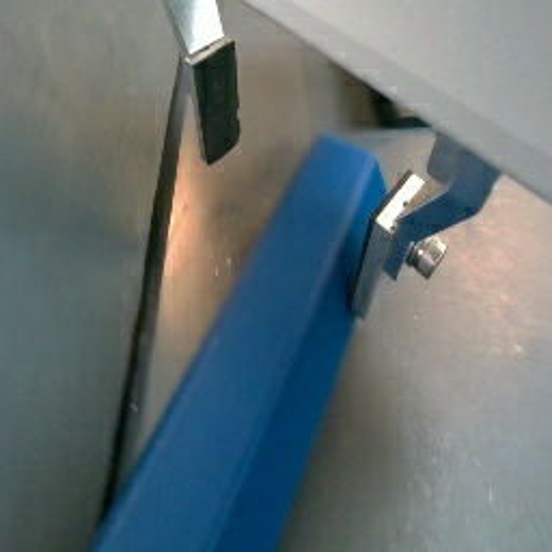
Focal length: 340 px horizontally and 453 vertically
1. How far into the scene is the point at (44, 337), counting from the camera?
127 millimetres.
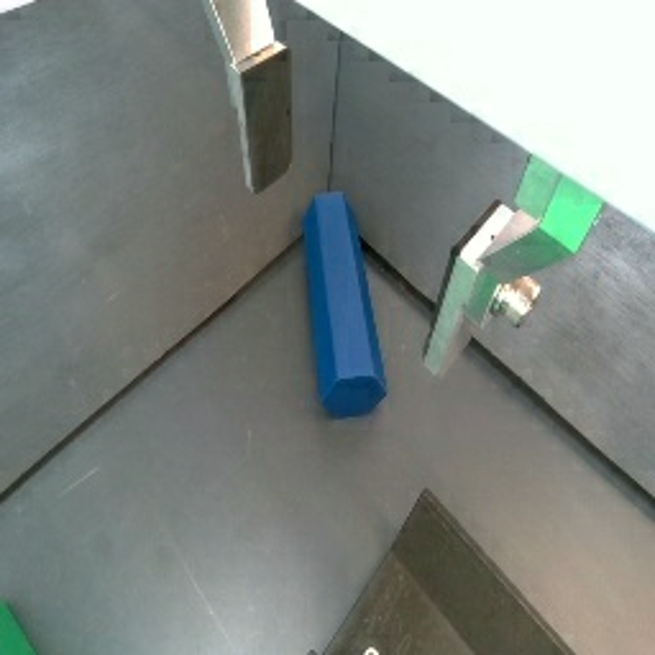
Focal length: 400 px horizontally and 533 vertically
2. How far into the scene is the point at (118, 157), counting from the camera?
307 millimetres.
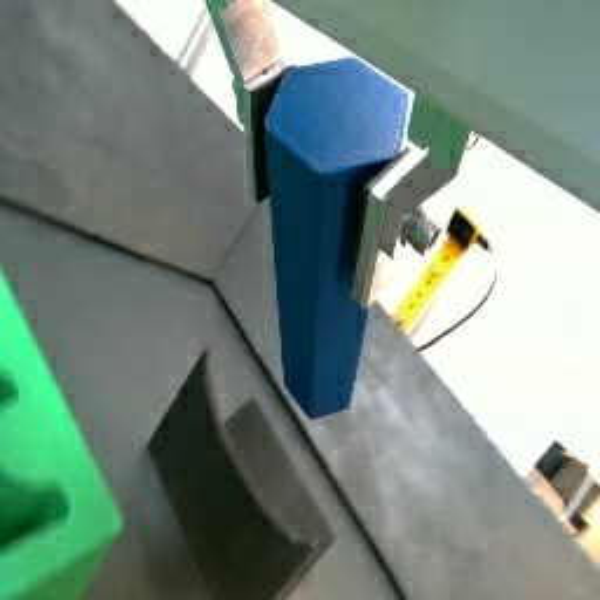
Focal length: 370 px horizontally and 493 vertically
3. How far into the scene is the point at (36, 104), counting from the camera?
343 millimetres.
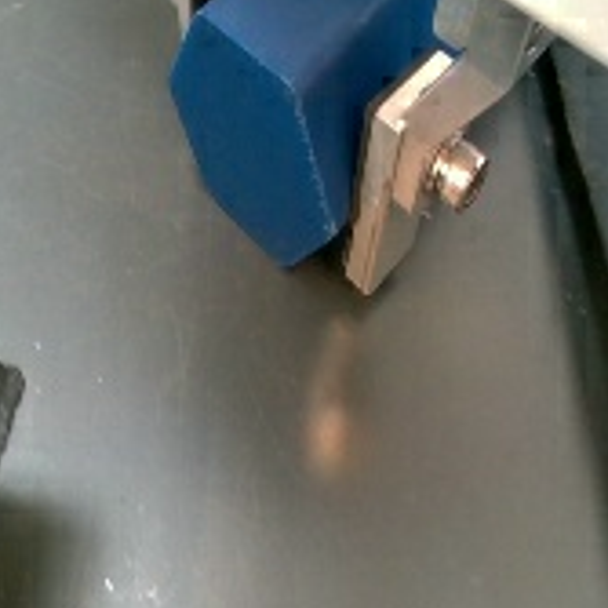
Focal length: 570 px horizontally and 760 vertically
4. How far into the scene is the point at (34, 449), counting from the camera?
113 millimetres.
